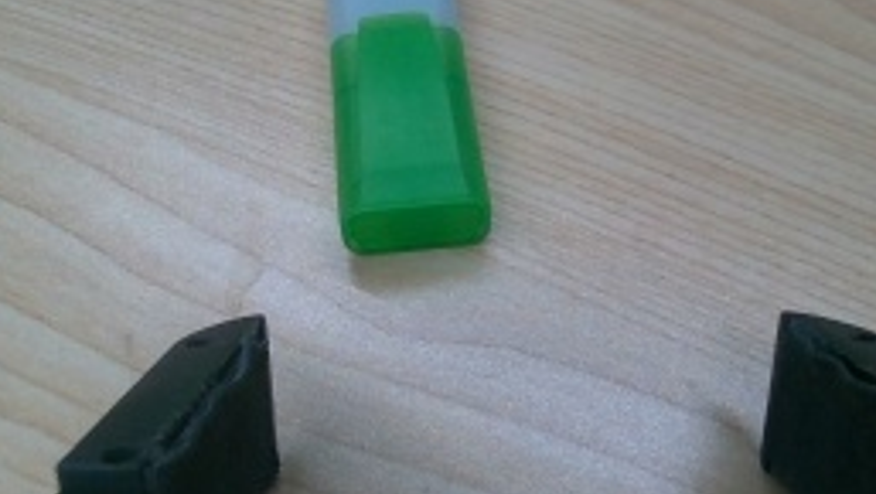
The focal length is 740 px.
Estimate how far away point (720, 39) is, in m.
0.153
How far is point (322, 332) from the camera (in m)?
0.119
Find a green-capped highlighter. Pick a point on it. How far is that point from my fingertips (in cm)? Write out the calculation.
Where the fingertips would meet: pixel (514, 349), depth ≈ 11.2 cm
Green-capped highlighter: pixel (410, 148), depth ≈ 11.9 cm
Ahead = object depth - fingertip depth = 11.9 - 11.2 = 0.7 cm
Right of the fingertips ≈ -1.6 cm
Down from the fingertips ≈ -3.2 cm
Distance = sqrt(ahead^2 + right^2 + down^2) = sqrt(0.7^2 + (-1.6)^2 + (-3.2)^2) = 3.6 cm
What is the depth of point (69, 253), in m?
0.126
